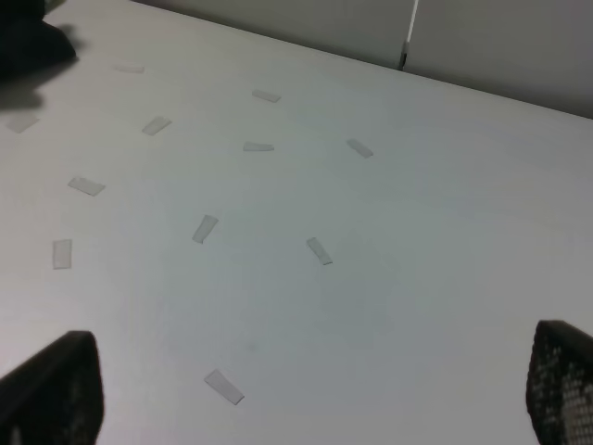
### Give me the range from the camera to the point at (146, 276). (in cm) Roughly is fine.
46

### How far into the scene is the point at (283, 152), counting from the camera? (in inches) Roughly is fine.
23

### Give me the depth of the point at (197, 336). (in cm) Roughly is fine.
43

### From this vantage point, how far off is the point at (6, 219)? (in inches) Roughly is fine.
19

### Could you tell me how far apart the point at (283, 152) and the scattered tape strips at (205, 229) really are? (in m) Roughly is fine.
0.13

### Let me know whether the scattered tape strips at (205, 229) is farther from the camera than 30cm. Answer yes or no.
Yes

